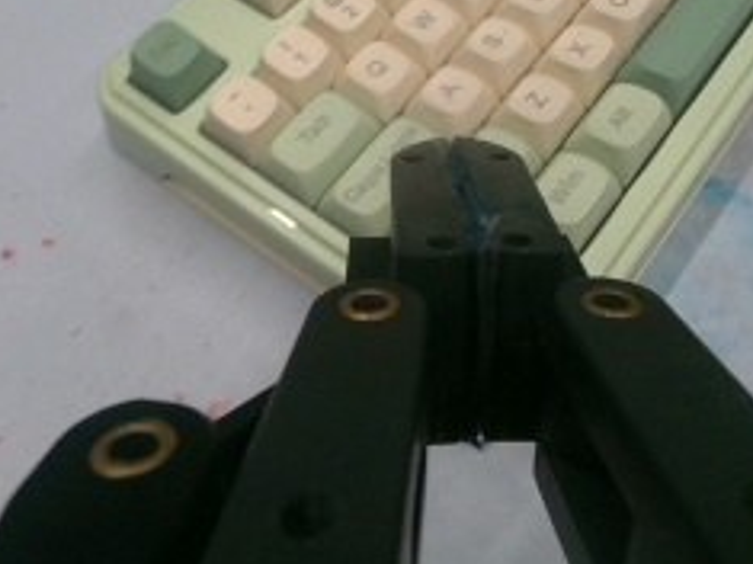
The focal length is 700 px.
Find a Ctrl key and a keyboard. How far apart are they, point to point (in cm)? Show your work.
Ctrl key: at (174, 65), depth: about 17.2 cm
Keyboard: at (552, 8), depth: about 17.7 cm
Gap in the image plane: about 9.6 cm
Depth gap = 17.7 - 17.2 = 0.5 cm
Straight-line distance = sqrt(gap in the image plane^2 + depth gap^2) = sqrt(9.6^2 + 0.5^2) = 9.6 cm
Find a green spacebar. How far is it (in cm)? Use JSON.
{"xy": [671, 65], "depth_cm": 16.7}
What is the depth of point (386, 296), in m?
0.08
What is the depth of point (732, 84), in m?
0.17
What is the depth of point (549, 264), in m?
0.09
